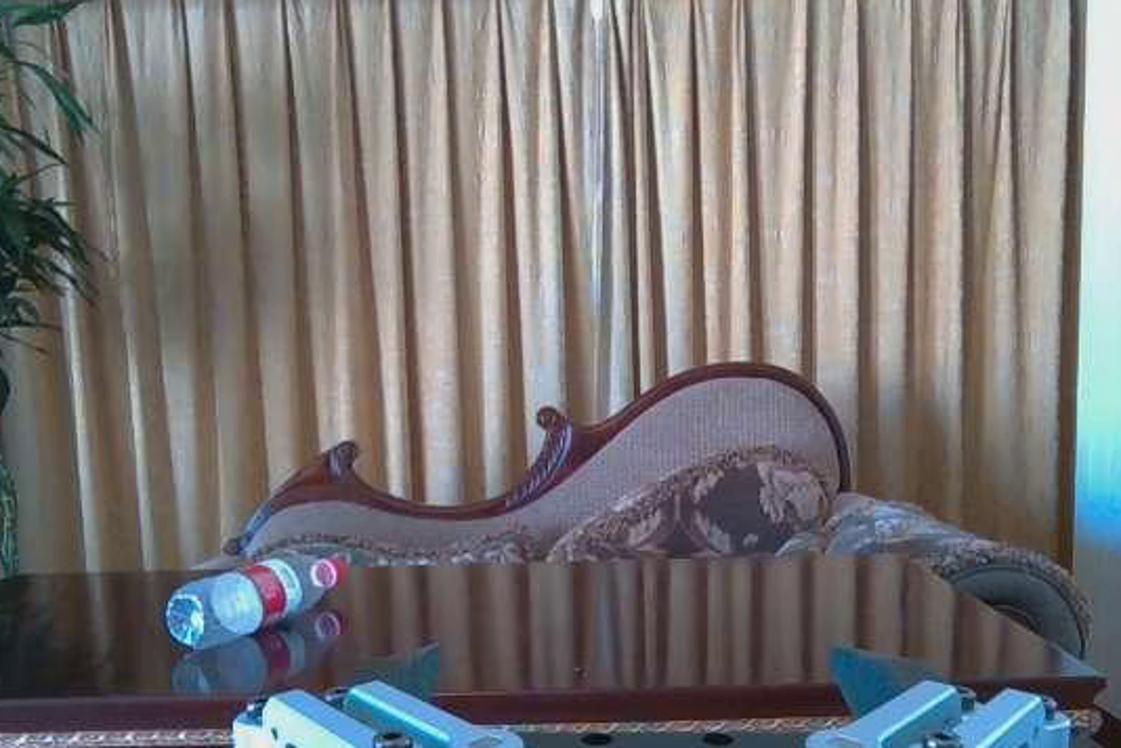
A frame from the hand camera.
<question>Judging by the image, how wide do you think the bottle at <231, 604> is?</question>
<answer>~5.8 centimeters</answer>
<question>So how far away from us is the bottle at <231, 604> in this picture?</question>
<answer>~75.8 centimeters</answer>
